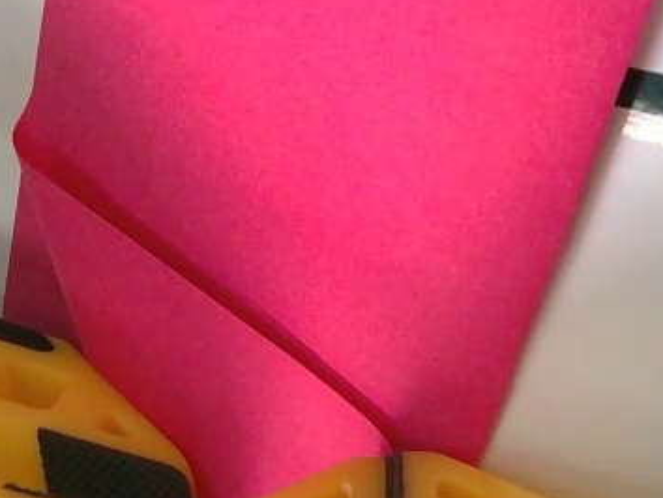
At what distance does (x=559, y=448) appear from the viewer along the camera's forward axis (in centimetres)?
8.3

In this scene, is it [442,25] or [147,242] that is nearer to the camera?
[442,25]

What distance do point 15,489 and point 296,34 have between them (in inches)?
2.57

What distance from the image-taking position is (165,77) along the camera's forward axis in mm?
107

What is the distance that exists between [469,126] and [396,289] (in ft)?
0.072

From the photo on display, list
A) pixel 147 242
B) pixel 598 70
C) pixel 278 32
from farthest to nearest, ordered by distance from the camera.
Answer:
pixel 147 242 → pixel 278 32 → pixel 598 70

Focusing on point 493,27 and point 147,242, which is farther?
point 147,242

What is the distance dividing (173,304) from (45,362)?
0.086 ft

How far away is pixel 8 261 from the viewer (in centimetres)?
14.1

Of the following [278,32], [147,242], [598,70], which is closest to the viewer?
[598,70]

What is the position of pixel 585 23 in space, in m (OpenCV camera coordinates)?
(0.026, -0.023, 0.072)

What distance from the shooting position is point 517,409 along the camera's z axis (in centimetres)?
8.5

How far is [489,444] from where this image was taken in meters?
0.088

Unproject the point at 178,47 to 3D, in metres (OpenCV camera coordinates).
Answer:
(-0.021, -0.028, 0.104)

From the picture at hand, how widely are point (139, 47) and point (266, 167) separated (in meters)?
0.029

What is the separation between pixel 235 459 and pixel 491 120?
0.062 meters

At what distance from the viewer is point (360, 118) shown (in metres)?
0.089

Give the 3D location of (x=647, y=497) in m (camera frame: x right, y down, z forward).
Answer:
(0.034, 0.027, 0.078)

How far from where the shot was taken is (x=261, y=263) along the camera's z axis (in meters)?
0.102

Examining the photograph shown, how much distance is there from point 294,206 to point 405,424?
3.1cm

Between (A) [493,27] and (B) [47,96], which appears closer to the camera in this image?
(A) [493,27]

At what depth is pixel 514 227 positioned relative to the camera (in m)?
0.080

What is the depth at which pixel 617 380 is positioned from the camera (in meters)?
0.078
